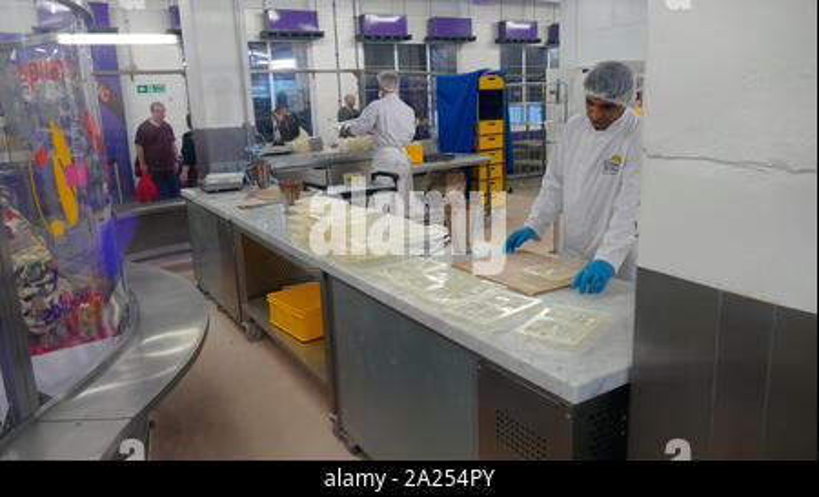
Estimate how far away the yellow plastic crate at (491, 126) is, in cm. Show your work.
Edges: (477, 127), (505, 125)
True size ≈ 35.4 cm
Size in pixels = √((505 − 477)² + (127 − 125)²) = 28 px
Focal length ≈ 580 px
Depth = focal length × true size / size in pixels = 580 × 35.4 / 28 = 733.3 cm
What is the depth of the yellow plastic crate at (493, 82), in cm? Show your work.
Edges: (478, 82), (505, 82)
True size ≈ 33.8 cm
Size in pixels = 505 − 478 = 27 px
Depth = focal length × true size / size in pixels = 580 × 33.8 / 27 = 726.1 cm
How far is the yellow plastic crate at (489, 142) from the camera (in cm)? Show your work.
Edges: (476, 143), (504, 141)
True size ≈ 36.4 cm
Size in pixels = √((504 − 476)² + (143 − 141)²) = 28 px
Depth = focal length × true size / size in pixels = 580 × 36.4 / 28 = 754.0 cm
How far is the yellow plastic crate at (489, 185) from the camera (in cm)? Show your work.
Edges: (477, 186), (504, 184)
True size ≈ 36.5 cm
Size in pixels = √((504 − 477)² + (186 − 184)²) = 27 px
Depth = focal length × true size / size in pixels = 580 × 36.5 / 27 = 784.1 cm
